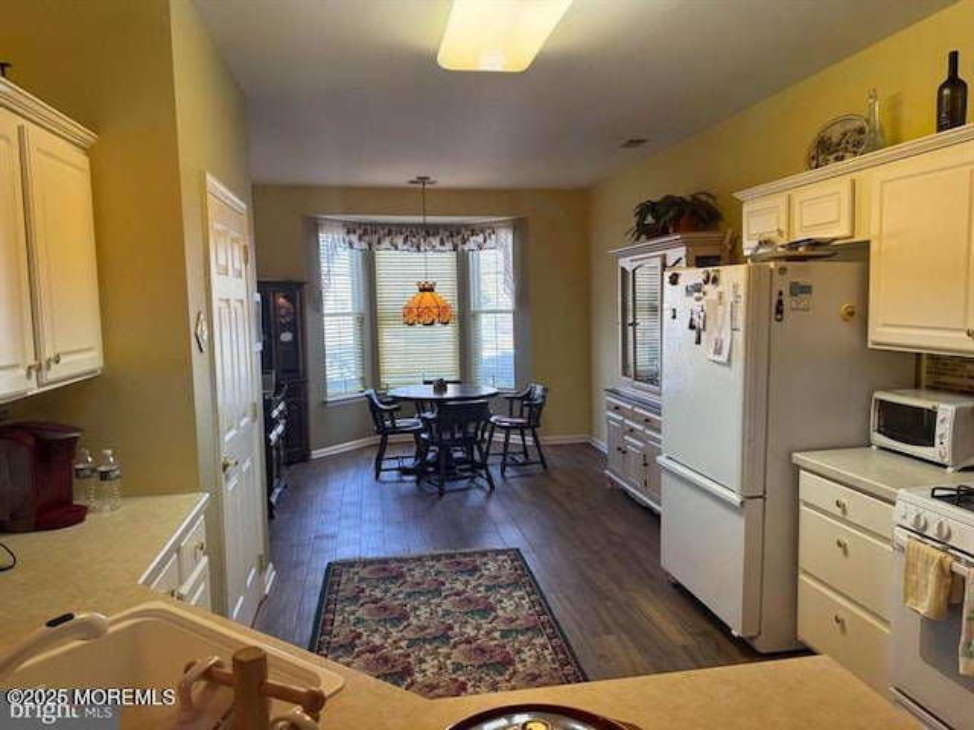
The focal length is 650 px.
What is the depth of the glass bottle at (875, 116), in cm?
288.5
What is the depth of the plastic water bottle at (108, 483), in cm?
217.6
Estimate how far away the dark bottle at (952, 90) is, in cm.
246.5
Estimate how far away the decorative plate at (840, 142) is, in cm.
330.5
